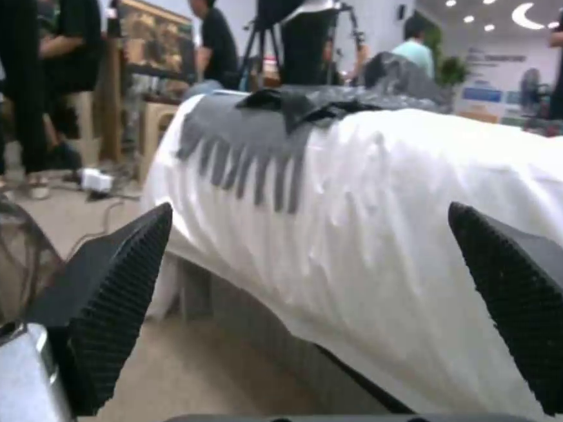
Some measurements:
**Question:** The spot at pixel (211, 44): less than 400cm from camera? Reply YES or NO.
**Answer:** YES.

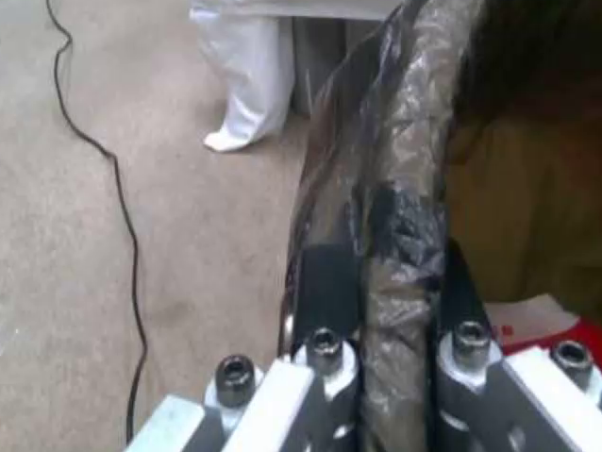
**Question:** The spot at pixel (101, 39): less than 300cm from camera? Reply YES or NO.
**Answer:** YES.

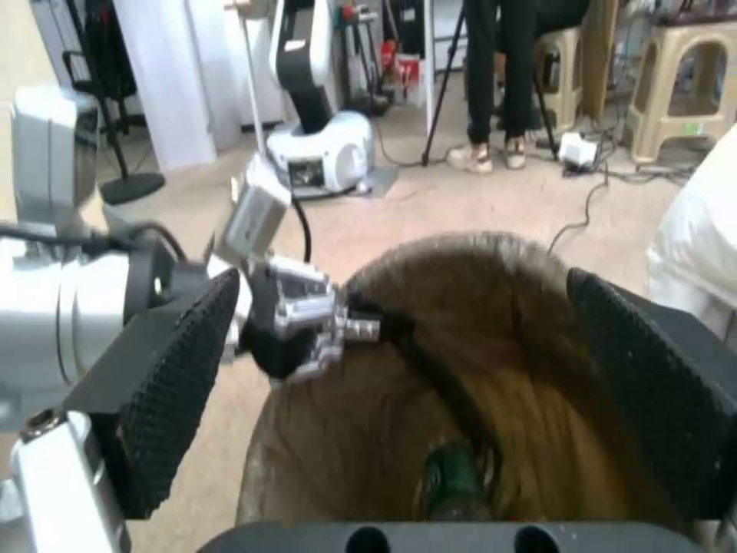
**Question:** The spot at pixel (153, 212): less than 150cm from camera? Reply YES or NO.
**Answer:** NO.

